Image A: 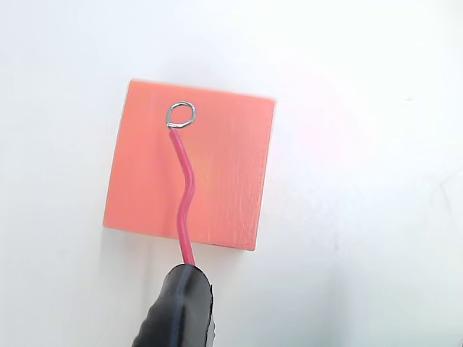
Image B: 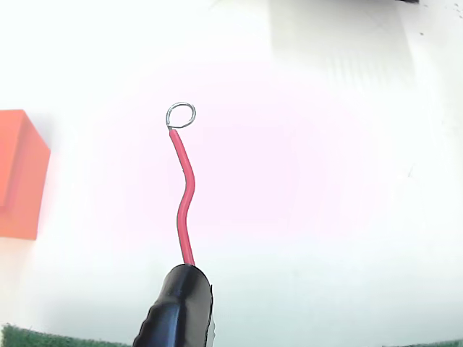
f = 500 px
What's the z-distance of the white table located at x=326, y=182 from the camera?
Maybe 24.6 cm.
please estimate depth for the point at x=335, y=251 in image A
The point at x=335, y=251 in image A sits about 20.1 cm away.
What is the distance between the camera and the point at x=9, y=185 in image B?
That's 20.1 cm.
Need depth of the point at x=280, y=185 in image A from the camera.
About 20.4 cm.
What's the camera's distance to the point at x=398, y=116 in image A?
Roughly 21.1 cm.
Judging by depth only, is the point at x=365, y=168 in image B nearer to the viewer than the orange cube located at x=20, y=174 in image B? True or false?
false
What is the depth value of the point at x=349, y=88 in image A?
Close to 21.1 cm.
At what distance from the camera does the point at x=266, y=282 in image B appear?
That's 22.4 cm.
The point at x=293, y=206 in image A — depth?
Around 20.3 cm.
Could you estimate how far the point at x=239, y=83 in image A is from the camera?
20.9 cm from the camera.
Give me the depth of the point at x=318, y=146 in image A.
Its depth is about 20.7 cm.
